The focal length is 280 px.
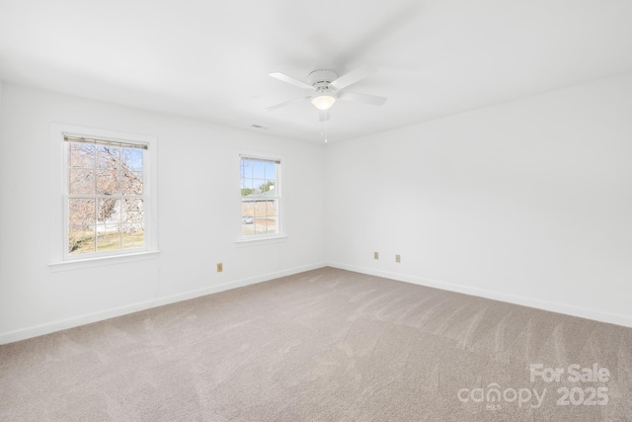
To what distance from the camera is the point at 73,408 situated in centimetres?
172

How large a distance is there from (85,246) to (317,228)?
3470 mm

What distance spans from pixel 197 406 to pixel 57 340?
6.18 ft

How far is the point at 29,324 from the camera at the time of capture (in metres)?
2.68

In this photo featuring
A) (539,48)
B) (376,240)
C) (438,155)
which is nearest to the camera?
(539,48)

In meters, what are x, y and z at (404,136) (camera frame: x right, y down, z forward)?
(1.38, -1.15, 4.33)

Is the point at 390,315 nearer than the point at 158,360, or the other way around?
the point at 158,360

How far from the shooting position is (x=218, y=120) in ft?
12.6

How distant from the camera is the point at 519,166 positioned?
3301 millimetres

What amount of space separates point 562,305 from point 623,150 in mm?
1685

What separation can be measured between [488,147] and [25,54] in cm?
466

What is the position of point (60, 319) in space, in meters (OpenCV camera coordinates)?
(-2.60, 1.10, 2.83)

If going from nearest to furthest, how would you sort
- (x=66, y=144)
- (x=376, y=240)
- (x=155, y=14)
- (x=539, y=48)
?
(x=155, y=14) → (x=539, y=48) → (x=66, y=144) → (x=376, y=240)

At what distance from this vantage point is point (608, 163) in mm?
2795

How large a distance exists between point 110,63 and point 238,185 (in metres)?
2.16

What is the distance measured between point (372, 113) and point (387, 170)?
1.20 metres

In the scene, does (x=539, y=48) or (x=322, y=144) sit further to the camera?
(x=322, y=144)

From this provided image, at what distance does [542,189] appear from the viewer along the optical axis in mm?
3156

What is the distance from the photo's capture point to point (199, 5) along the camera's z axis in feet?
5.50

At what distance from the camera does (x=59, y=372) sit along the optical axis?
2.11 meters

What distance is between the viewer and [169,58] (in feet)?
7.38

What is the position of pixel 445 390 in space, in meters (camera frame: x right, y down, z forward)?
(0.86, 1.19, 1.84)

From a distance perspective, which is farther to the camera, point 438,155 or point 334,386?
point 438,155
